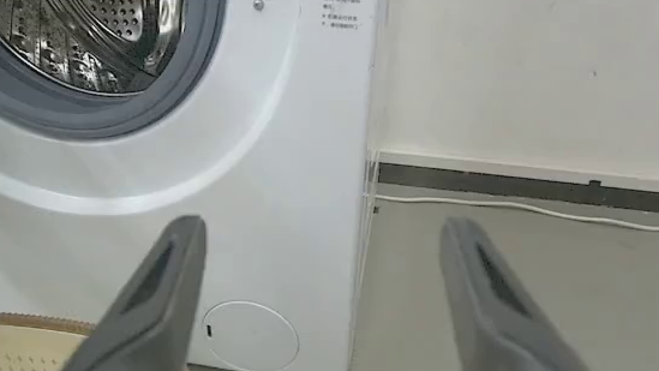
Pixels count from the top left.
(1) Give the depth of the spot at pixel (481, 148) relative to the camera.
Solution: 1080 mm
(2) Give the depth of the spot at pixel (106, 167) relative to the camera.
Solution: 590 mm
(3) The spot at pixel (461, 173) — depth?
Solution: 1102 mm
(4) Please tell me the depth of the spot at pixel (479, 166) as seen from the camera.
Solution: 1093 mm
